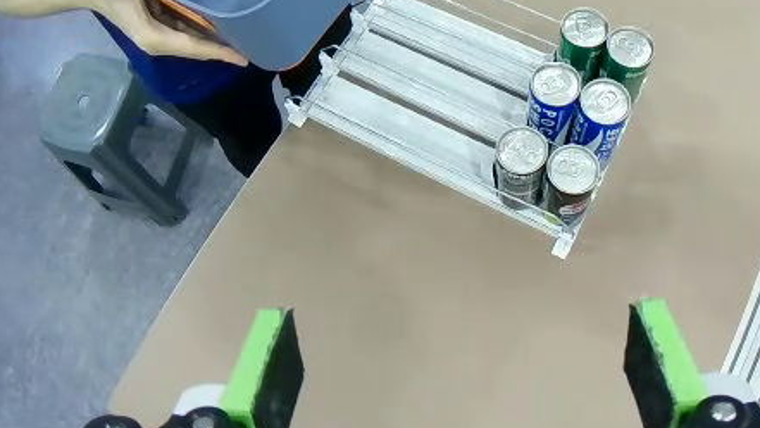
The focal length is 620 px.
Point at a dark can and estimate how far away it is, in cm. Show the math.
Pixel: (571, 168)
Opposite edges: (547, 185), (595, 185)
Apparent size = 595 - 547 = 48 px
Real size ≈ 4.7 cm
Distance = focal length · real size / apparent size = 620 · 4.7 / 48 = 60.7 cm
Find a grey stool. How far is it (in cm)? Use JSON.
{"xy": [95, 104], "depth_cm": 133.0}
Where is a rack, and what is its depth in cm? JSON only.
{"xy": [424, 83], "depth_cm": 77.5}
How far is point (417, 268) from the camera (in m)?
0.680
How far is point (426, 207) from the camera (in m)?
0.711
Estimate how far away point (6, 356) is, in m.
1.424
